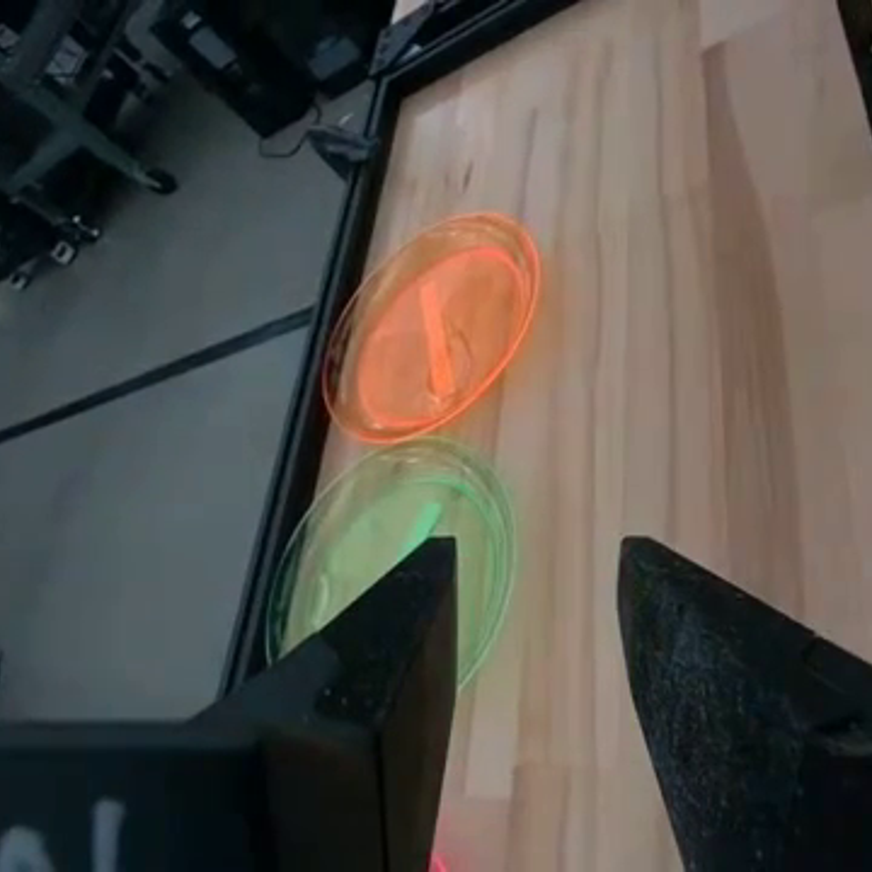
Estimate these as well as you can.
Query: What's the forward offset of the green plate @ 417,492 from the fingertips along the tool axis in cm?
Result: approximately 28.8 cm
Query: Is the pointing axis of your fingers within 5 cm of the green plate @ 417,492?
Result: nope
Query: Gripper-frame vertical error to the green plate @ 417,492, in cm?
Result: 11.2 cm down
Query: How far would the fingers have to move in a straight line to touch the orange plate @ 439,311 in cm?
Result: approximately 38.4 cm
